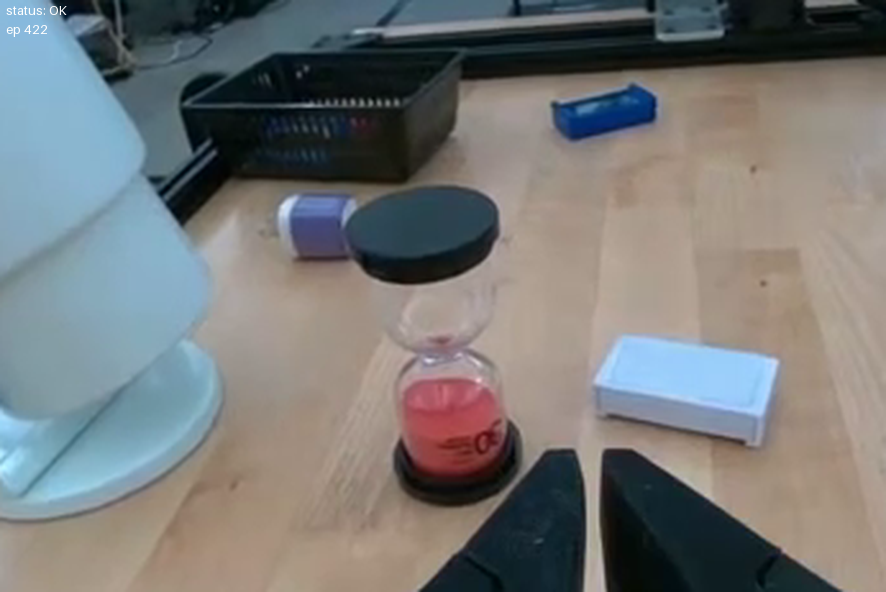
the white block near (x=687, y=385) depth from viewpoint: 0.294 m
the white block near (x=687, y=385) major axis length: 0.063 m
